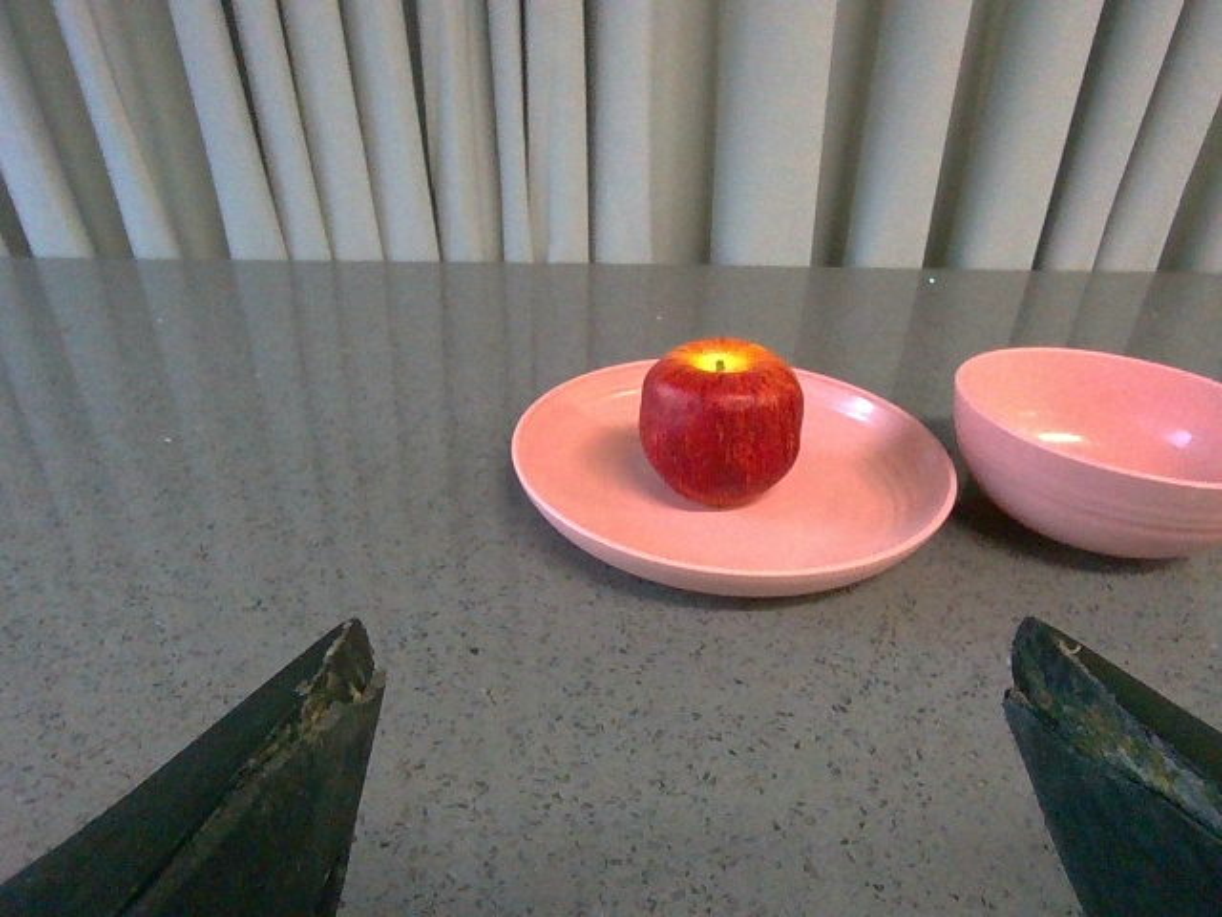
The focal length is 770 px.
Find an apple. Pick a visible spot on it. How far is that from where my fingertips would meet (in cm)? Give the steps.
Where the fingertips would meet: pixel (677, 630), depth ~ 10.2 cm
Apple: pixel (718, 428), depth ~ 30.5 cm
Forward = object depth - fingertip depth = 30.5 - 10.2 = 20.3 cm
Right of the fingertips ~ 3.4 cm
Down from the fingertips ~ -3.8 cm
Distance = sqrt(forward**2 + right**2 + down**2) = sqrt(20.3**2 + 3.4**2 + (-3.8)**2) = 20.9 cm
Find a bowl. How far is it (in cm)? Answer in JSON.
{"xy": [1079, 463], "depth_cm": 27.7}
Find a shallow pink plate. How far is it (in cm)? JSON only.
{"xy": [867, 491], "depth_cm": 35.0}
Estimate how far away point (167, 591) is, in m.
0.294
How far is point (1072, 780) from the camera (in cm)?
8.6
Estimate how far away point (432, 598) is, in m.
0.291
